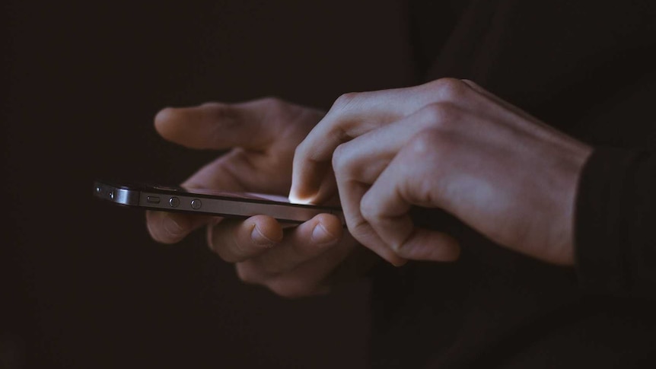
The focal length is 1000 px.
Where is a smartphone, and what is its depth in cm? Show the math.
Pixel: (208, 201)
Edges: (93, 189), (342, 214)
Apparent span = √((342 - 93)² + (214 - 189)²) = 250 px
Real span ≈ 11.8 cm
Distance from the camera = focal length × real span / apparent span = 1000 × 11.8 / 250 = 47.2 cm
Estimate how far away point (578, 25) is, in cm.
45.5
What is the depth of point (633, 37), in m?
0.44
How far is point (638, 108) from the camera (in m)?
0.44
